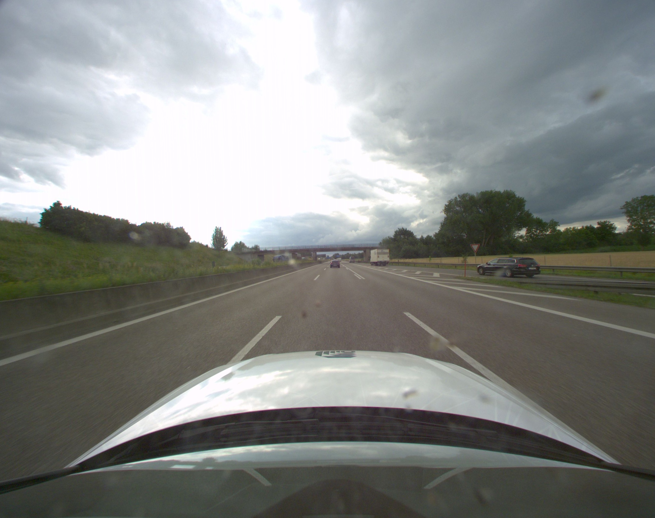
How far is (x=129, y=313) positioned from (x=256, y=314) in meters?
3.52

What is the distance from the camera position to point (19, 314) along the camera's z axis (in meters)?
4.60

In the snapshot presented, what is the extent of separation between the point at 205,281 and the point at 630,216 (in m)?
123

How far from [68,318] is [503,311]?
10.6 meters

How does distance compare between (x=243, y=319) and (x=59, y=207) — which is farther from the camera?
(x=59, y=207)

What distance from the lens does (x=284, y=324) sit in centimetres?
582

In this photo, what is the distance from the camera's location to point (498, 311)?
6768 mm

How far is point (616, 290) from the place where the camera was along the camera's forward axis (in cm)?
813

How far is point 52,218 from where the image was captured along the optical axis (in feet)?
125

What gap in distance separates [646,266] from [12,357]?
29652mm

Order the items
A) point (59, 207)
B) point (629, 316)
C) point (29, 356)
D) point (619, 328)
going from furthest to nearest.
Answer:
point (59, 207) > point (629, 316) > point (619, 328) > point (29, 356)

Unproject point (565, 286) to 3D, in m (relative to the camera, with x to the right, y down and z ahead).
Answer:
(9.44, 1.15, 9.93)

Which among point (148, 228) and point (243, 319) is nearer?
point (243, 319)

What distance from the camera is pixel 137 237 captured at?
168 feet

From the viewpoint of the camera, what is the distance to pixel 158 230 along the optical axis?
57865 millimetres

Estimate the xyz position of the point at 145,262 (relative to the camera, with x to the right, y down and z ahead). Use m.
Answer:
(-33.33, 0.89, 43.79)

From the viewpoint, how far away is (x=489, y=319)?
19.3 ft

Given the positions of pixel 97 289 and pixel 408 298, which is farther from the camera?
pixel 408 298

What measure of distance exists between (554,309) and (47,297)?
12.2 metres

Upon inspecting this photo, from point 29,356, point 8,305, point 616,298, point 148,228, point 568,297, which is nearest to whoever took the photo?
point 29,356

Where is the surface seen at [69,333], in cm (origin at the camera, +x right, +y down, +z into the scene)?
(-568, 163, 530)

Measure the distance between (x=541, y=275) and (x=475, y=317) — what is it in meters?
15.3

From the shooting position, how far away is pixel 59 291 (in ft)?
18.0
